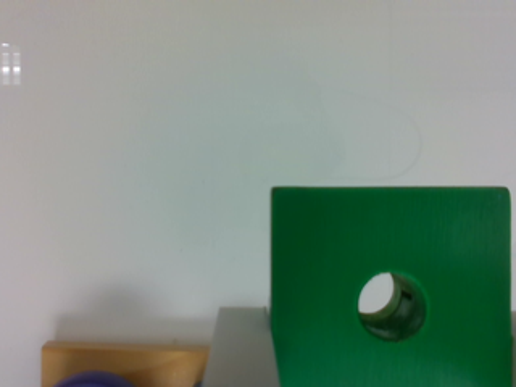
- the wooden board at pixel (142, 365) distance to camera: 35.2cm.
